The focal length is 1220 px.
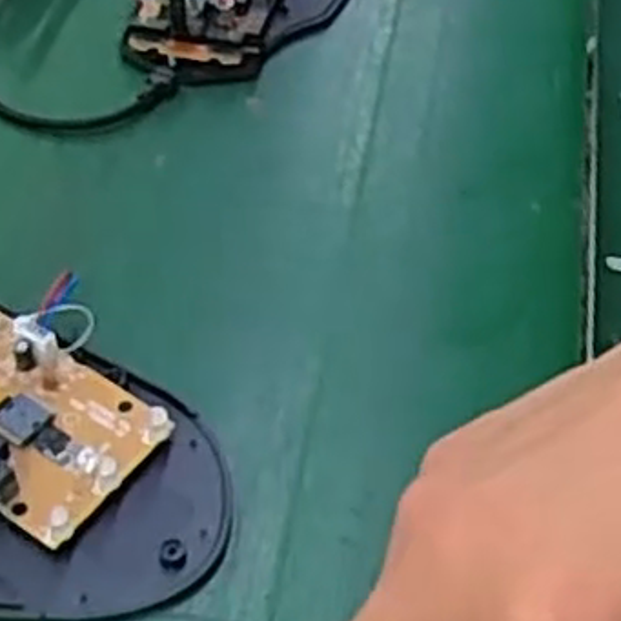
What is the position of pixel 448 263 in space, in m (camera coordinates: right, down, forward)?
(0.041, -0.014, 0.365)

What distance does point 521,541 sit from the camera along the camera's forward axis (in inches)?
8.59

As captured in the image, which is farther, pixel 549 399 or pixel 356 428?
pixel 356 428

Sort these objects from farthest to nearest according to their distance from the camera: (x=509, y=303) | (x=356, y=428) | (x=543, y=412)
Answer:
(x=509, y=303), (x=356, y=428), (x=543, y=412)

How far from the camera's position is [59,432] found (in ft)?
1.01

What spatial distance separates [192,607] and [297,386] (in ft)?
0.23

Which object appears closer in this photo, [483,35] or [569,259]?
[569,259]

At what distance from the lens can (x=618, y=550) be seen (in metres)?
0.21

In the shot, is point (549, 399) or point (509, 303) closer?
point (549, 399)

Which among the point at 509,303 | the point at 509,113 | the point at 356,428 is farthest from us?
the point at 509,113

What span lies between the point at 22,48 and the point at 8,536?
20.2 centimetres

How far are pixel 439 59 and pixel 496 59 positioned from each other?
0.065ft

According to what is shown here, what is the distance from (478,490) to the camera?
0.764 feet

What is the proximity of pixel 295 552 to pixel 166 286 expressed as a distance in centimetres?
9.3

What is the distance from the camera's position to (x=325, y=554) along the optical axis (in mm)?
296

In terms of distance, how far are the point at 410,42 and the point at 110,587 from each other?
228mm

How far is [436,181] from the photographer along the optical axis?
0.39 meters

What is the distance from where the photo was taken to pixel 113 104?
401 millimetres

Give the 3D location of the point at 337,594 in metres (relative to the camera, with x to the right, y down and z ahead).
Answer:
(0.006, 0.066, 0.290)

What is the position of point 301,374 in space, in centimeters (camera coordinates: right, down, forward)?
(-0.2, 1.7, 33.3)

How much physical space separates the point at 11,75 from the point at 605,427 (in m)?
0.26

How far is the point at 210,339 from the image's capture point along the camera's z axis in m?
0.34

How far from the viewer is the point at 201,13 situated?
410 millimetres
